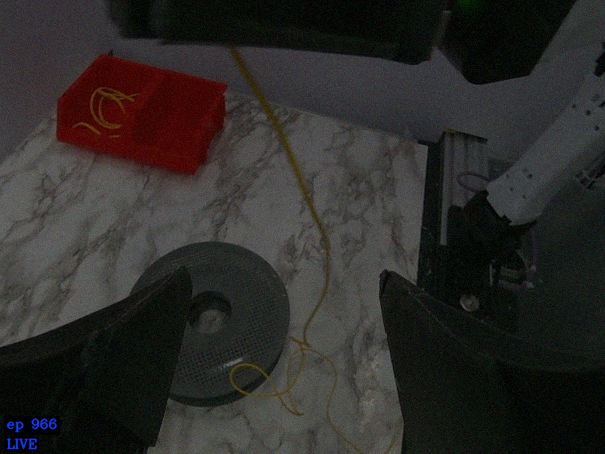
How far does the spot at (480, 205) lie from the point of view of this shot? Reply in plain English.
Along the camera's viewing axis, the spot at (480, 205) is 54.3 cm out.
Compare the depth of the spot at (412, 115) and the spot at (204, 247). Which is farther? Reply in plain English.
Comparing the spot at (412, 115) with the spot at (204, 247), the object at greater depth is the spot at (412, 115).
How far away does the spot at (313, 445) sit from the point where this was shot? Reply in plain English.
The camera is separated from the spot at (313, 445) by 46.2 cm.
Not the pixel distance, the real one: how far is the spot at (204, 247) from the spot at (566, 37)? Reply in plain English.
Taking depth into account, the spot at (204, 247) and the spot at (566, 37) are 43.2 cm apart.
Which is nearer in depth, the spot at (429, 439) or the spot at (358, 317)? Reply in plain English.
Of the spot at (358, 317) and the spot at (429, 439), the one nearer the lens is the spot at (429, 439).
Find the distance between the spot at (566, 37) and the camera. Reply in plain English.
The range from the camera to the spot at (566, 37) is 23.9 cm.
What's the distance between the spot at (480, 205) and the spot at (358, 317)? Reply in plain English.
The direct distance between the spot at (480, 205) and the spot at (358, 317) works out to 23.4 cm.
